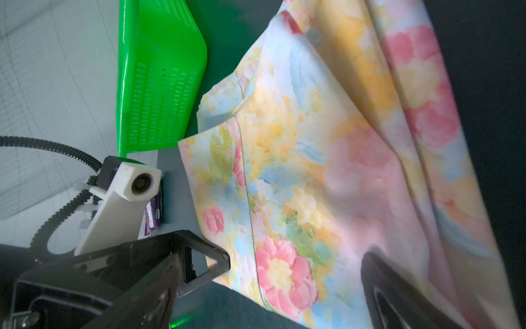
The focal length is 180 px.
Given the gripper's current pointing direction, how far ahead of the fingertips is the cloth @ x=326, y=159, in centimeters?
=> About 3.2 cm along the axis.
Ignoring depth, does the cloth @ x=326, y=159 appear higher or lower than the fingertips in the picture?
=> In the picture, the cloth @ x=326, y=159 appears higher than the fingertips.
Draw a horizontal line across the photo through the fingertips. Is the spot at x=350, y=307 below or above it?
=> In the photo, the spot at x=350, y=307 is below the fingertips.
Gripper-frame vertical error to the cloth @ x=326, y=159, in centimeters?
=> It's 4.3 cm up in the gripper's frame.
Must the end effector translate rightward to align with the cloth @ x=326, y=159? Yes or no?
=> Yes.
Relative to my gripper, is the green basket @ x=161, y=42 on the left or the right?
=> Left, no doubt.
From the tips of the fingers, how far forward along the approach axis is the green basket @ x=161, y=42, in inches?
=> Something like 7.7 in.
